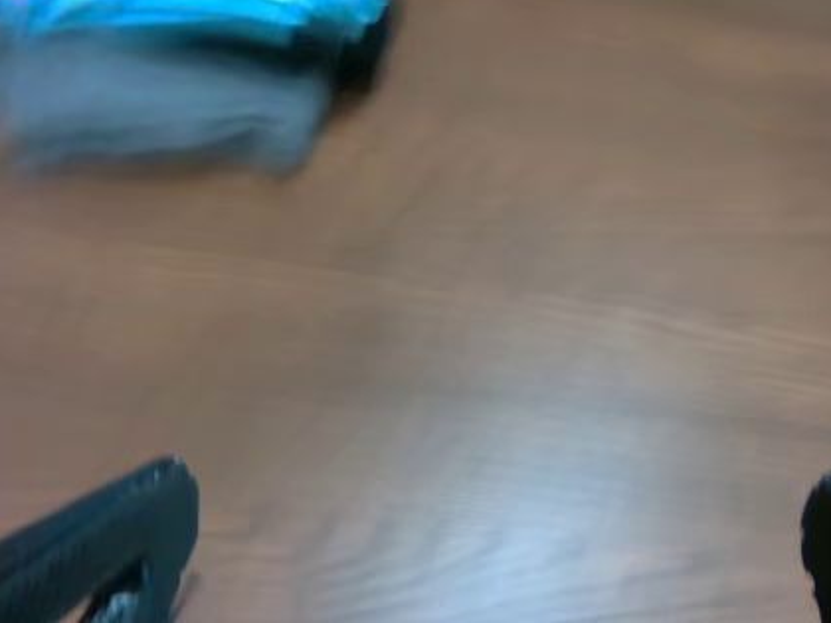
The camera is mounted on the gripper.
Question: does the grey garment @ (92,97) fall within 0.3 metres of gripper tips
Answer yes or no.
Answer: No

